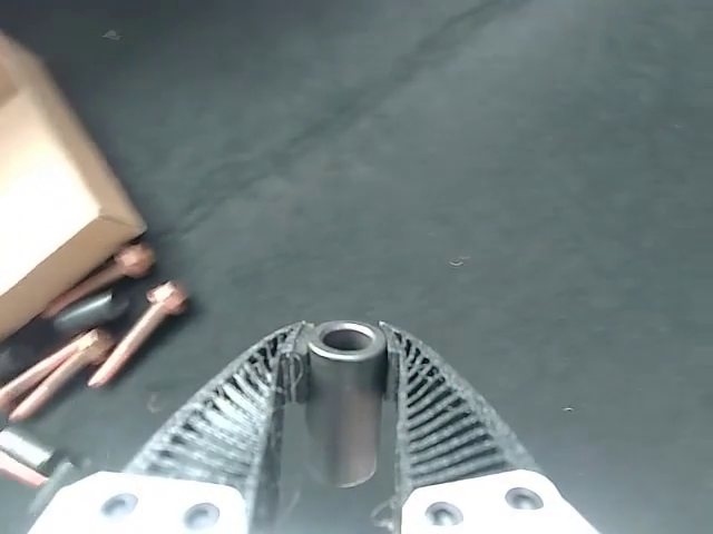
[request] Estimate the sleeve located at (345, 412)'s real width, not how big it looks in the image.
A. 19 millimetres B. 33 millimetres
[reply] A
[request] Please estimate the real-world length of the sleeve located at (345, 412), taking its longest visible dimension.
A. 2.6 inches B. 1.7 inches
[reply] B
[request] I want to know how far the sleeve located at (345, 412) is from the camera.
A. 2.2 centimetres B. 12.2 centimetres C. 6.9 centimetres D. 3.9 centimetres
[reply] B
